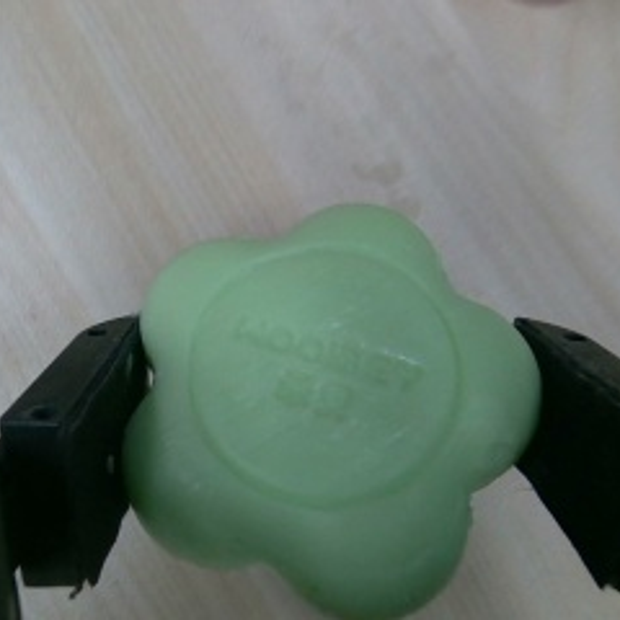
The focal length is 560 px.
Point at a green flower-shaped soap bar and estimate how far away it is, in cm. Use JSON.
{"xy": [337, 412], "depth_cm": 7.1}
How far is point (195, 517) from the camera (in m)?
0.072
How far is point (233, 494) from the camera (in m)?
0.071
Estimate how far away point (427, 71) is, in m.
0.144
